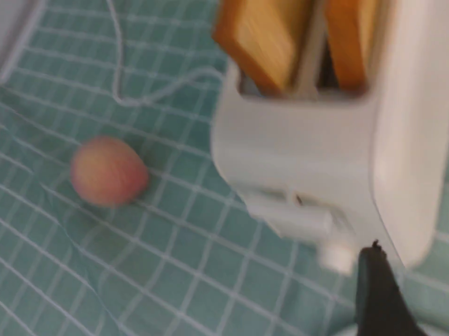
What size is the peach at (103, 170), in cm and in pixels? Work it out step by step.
Physical span ≈ 8.6 cm
Endpoints: (80, 147), (132, 198)
Span in pixels = sqrt((132 - 80)^2 + (198 - 147)^2) = 73 px
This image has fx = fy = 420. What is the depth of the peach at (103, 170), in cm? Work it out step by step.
Distance from the camera = focal length * physical span / span in pixels = 420 * 8.6 / 73 = 49.5 cm
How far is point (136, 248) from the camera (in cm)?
50.6
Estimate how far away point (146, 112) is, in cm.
58.6
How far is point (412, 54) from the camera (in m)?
0.267
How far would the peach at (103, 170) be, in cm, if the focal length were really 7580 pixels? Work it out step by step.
Distance from the camera = focal length * physical span / span in pixels = 7580 * 8.6 / 73 = 893.0 cm
